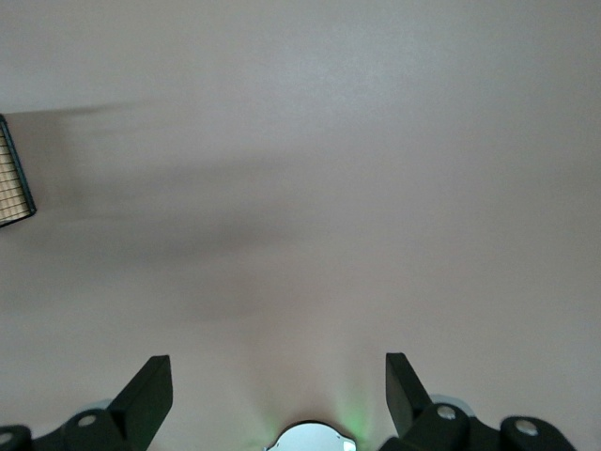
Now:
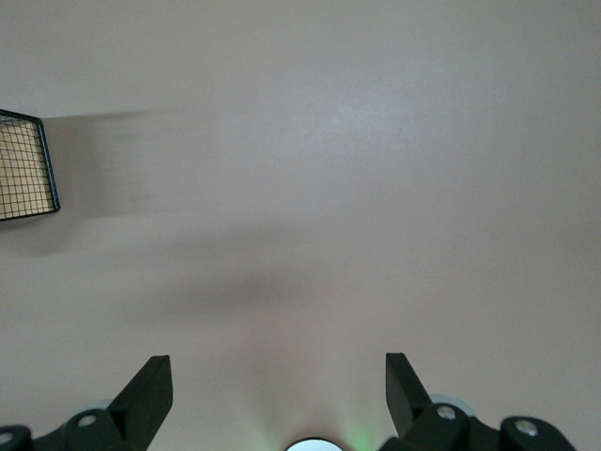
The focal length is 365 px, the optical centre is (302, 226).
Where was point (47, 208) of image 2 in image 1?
[22, 213]
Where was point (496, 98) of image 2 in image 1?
[499, 84]
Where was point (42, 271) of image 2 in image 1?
[25, 274]
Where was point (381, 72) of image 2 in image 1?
[377, 57]
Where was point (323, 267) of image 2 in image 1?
[316, 263]
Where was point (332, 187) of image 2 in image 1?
[325, 182]
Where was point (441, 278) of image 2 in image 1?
[435, 271]
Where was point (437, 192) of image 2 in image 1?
[433, 185]
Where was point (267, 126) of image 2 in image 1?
[253, 119]
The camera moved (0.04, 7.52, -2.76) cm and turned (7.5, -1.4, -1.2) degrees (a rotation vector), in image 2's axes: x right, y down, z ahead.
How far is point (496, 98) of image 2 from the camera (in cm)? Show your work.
Same point in image 1: (499, 84)
Lens distortion: small
Corrected for the turn = (499, 84) rotated by (-7.5, 1.4, 1.2) degrees = (505, 139)
Disparity in y = 139 - 98 = 41 px
Pixels from centre = 139 - 226 = -87 px
Depth = (focal length * move down - pixels from centre * move ahead) / disparity = (365 * 7.52 - (-87) * (-2.76)) / 41 = (2744.8 - 240.12) / 41 = 2504.68 / 41 = 61.1 cm
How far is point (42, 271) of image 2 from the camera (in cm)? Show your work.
Same point in image 1: (25, 274)
Lens distortion: small
Corrected for the turn = (25, 274) rotated by (-7.5, 1.4, 1.2) degrees = (31, 317)
Disparity in y = 317 - 271 = 46 px
Pixels from centre = 317 - 226 = 91 px
Depth = (focal length * move down - pixels from centre * move ahead) / disparity = (365 * 7.52 - 91 * (-2.76)) / 46 = (2744.8 - (-251.16)) / 46 = 2995.96 / 46 = 65.1 cm
